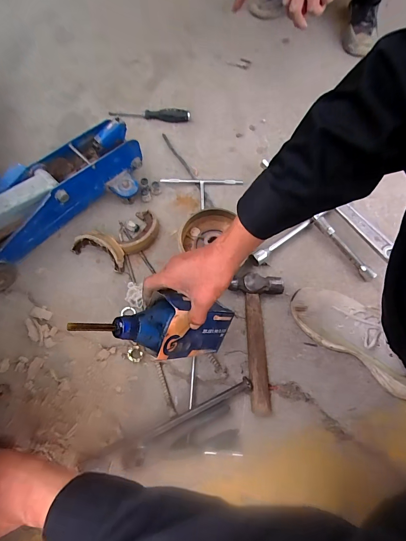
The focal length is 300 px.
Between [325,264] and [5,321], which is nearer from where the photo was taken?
[5,321]

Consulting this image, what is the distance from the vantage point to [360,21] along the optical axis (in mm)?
895

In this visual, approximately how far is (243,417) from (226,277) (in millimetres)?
285

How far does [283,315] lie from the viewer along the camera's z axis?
1.965 feet

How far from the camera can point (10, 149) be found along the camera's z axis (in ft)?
2.413

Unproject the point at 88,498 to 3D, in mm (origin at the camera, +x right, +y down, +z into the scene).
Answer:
(-101, 203, 269)

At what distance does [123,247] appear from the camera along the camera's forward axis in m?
0.611

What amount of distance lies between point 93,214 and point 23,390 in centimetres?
37.3

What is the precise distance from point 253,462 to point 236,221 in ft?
1.299

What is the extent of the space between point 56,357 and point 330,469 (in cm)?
50.8

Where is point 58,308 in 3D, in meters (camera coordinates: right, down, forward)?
(-0.281, 0.073, 0.589)

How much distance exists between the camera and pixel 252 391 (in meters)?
0.534

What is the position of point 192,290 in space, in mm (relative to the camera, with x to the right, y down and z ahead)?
(-13, 25, 380)

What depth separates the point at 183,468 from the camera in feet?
1.574

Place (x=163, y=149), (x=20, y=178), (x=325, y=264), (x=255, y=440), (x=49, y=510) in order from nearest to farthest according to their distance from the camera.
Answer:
(x=49, y=510), (x=255, y=440), (x=20, y=178), (x=325, y=264), (x=163, y=149)

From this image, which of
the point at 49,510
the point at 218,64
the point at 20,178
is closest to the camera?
the point at 49,510

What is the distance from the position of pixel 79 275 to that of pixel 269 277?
379mm

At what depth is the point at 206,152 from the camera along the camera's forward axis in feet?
2.439

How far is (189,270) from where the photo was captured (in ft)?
1.244

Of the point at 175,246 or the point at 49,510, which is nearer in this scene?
the point at 49,510

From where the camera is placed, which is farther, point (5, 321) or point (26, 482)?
point (5, 321)

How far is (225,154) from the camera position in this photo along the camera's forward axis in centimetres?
74.6

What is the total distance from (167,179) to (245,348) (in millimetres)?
412
